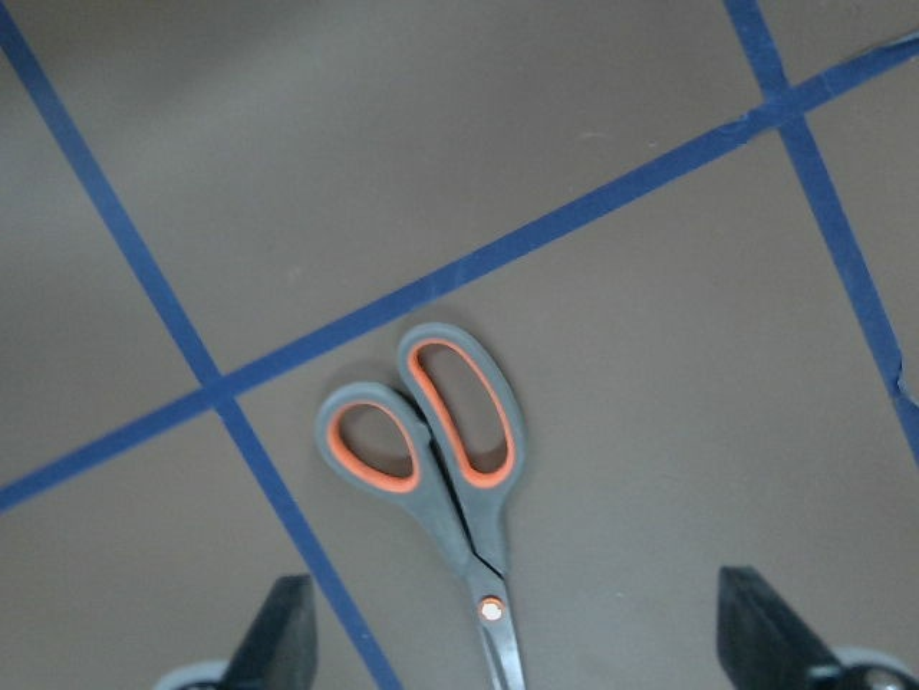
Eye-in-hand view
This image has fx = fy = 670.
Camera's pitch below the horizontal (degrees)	77 degrees
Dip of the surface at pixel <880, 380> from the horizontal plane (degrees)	0 degrees
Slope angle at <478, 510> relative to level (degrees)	6 degrees
